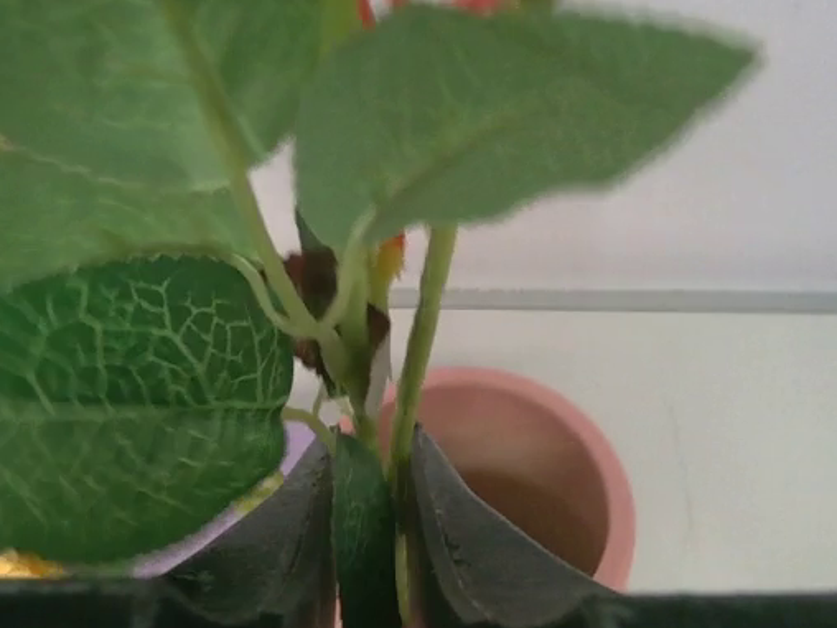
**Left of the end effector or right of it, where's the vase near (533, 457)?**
right

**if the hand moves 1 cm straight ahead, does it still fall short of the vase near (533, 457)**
Yes

